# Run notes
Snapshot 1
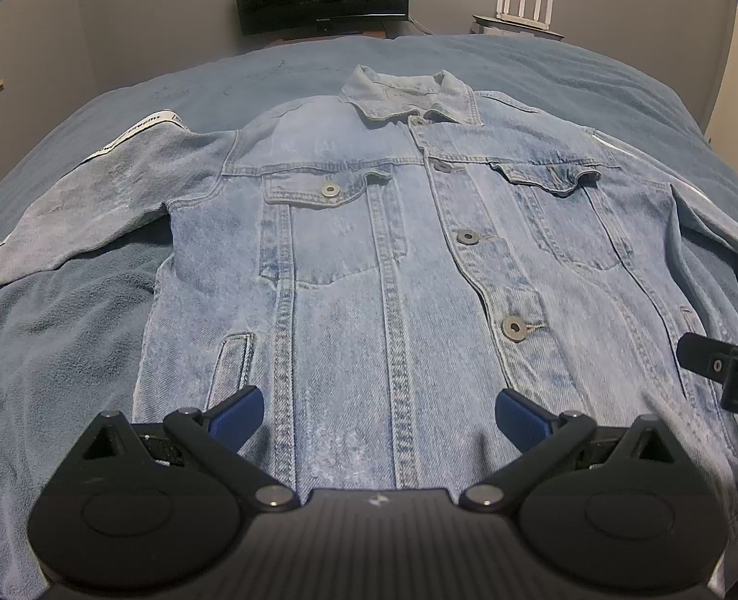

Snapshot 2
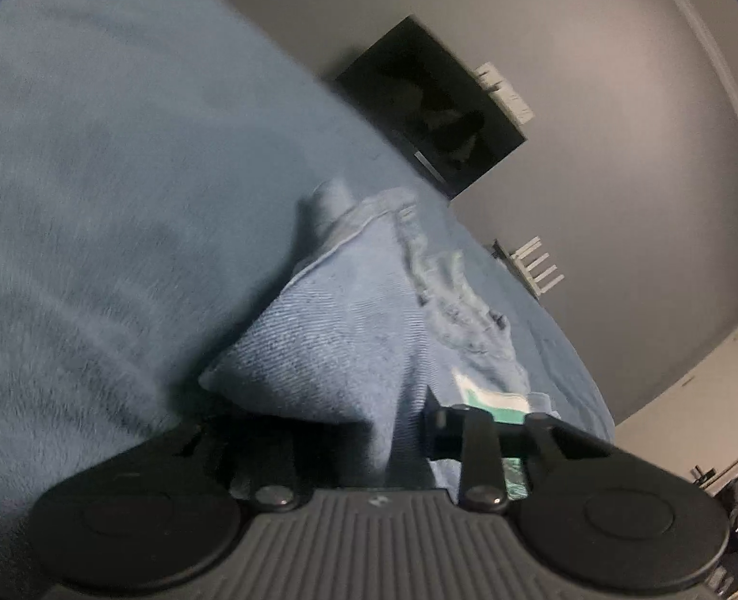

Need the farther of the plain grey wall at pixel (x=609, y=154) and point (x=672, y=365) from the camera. Point (x=672, y=365).
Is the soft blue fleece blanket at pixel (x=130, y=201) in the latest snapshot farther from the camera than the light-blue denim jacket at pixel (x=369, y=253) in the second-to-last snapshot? No.
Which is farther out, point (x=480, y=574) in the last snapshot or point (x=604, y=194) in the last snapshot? Point (x=604, y=194) in the last snapshot.
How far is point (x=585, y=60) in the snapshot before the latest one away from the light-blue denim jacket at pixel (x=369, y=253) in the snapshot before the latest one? 854 mm.
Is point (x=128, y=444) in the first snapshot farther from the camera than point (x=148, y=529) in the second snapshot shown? Yes.
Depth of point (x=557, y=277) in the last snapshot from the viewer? 1957 mm.
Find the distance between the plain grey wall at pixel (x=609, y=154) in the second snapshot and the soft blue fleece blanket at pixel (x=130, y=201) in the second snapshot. 2262 mm.
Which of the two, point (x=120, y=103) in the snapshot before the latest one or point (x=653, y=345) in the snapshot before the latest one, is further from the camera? Point (x=120, y=103) in the snapshot before the latest one.
